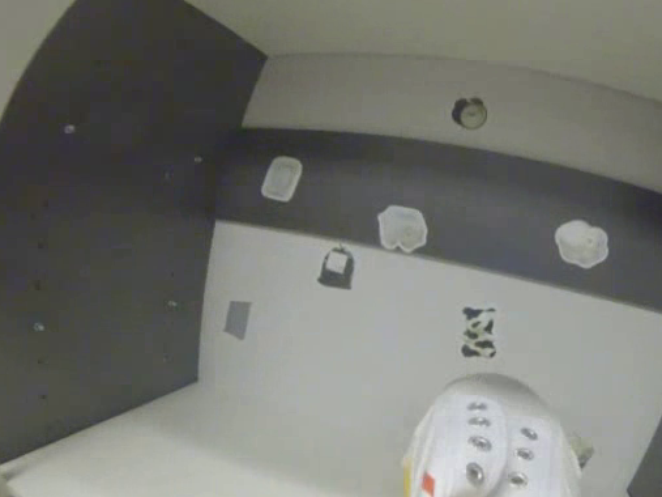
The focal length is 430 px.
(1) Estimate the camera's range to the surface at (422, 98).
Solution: Looks like 375 mm.
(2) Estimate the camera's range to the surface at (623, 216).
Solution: Looks like 301 mm.
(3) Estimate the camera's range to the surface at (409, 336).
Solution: Looks like 370 mm.
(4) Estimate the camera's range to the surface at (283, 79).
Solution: Looks like 430 mm.
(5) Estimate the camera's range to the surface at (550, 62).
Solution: Looks like 316 mm.
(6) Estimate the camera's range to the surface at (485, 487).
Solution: Looks like 123 mm.
